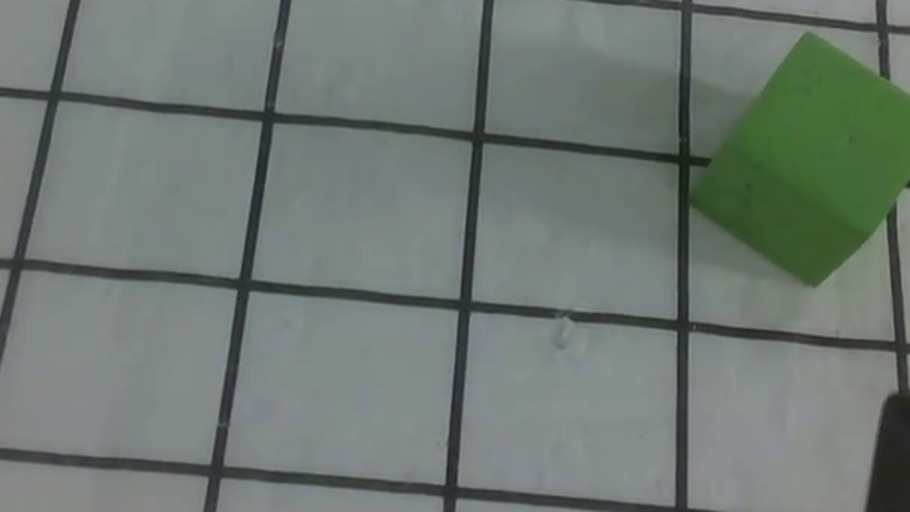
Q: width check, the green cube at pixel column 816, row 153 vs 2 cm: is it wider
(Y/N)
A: Y
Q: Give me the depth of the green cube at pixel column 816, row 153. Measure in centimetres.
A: 27.5 cm
